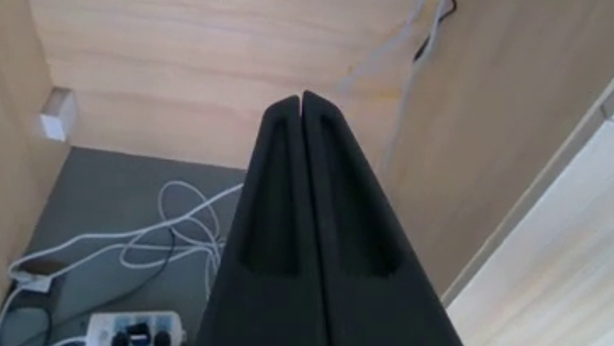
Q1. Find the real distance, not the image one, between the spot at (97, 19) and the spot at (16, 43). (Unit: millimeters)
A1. 151 mm

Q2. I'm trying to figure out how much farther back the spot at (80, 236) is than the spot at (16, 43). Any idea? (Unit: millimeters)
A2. About 223 mm further away.

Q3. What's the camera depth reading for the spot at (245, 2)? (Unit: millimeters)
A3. The depth is 968 mm.

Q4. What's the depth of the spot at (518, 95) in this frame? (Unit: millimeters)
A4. Depth: 628 mm.

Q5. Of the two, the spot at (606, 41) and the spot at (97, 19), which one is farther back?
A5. The spot at (97, 19), it's more distant.

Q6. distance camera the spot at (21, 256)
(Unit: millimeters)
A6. 1141 mm from the camera.

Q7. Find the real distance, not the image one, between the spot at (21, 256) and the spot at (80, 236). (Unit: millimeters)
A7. They're about 124 mm apart.

